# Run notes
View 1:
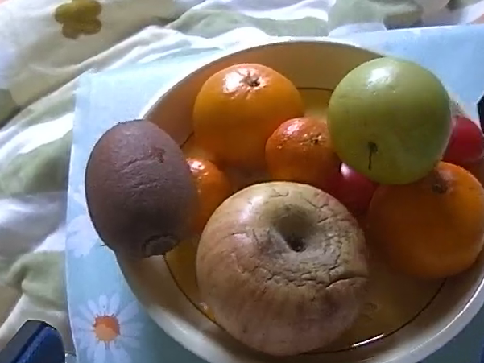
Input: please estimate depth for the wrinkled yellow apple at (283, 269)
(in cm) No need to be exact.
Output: 17 centimetres
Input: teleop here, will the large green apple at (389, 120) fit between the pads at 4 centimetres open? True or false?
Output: false
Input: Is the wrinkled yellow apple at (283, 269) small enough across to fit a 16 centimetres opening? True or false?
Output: true
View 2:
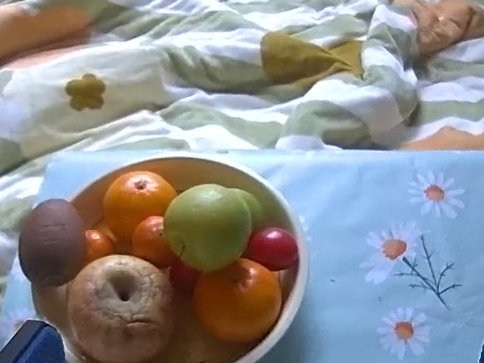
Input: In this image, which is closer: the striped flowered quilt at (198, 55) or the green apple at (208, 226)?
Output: the green apple
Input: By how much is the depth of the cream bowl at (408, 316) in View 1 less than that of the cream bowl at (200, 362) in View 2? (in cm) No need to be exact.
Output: 9 centimetres
